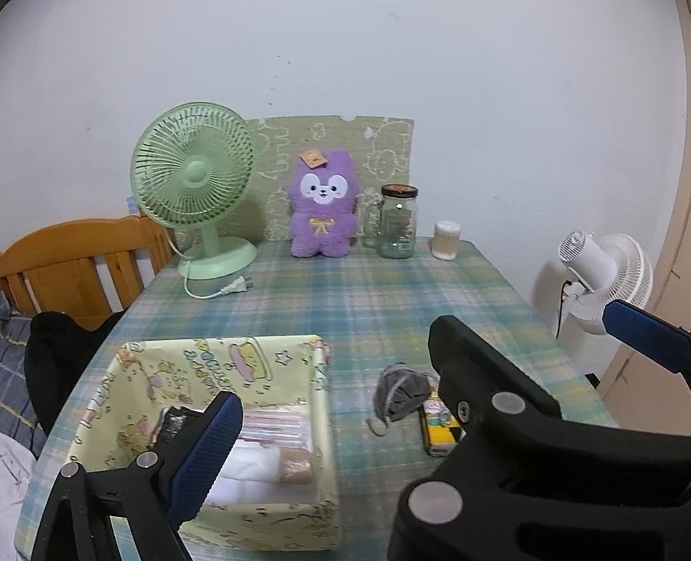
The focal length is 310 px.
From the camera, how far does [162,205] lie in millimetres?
442

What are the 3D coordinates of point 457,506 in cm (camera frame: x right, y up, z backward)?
(1.6, -3.3, -3.5)

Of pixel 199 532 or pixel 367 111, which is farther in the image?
pixel 367 111

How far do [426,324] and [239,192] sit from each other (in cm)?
37.8

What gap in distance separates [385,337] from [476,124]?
542 mm

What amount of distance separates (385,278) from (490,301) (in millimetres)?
190

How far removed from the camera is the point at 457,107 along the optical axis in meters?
0.593

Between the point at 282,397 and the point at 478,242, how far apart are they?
0.656 meters

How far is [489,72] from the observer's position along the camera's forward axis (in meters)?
0.547

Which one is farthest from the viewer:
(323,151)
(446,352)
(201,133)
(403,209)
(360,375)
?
(323,151)

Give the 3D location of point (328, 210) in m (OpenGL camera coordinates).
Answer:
(-0.034, 0.135, -0.596)

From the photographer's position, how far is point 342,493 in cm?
22.3

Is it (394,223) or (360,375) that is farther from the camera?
(394,223)

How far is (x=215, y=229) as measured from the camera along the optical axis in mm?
593

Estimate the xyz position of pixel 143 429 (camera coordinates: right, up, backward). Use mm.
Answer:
(-199, -137, -231)

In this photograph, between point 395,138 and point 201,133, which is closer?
point 201,133

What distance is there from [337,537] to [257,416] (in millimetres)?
143

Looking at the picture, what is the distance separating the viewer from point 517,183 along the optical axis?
2.229 feet

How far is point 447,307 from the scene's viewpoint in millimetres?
475

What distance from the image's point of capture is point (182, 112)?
39.1 cm

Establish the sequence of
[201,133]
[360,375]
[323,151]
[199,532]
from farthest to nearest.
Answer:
[323,151], [201,133], [360,375], [199,532]

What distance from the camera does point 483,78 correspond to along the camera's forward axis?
55.5 centimetres
